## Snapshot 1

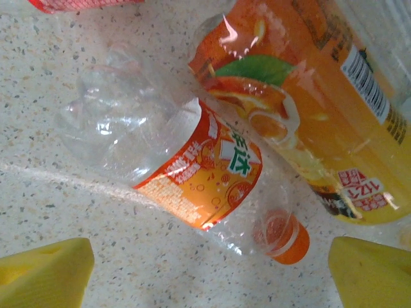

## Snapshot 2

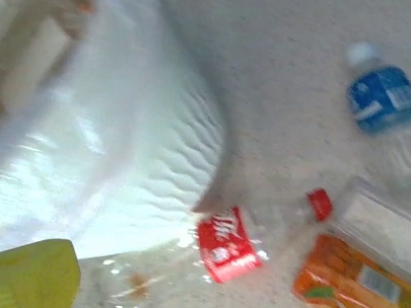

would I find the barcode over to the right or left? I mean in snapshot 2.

Right.

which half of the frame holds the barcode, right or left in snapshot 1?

Right.

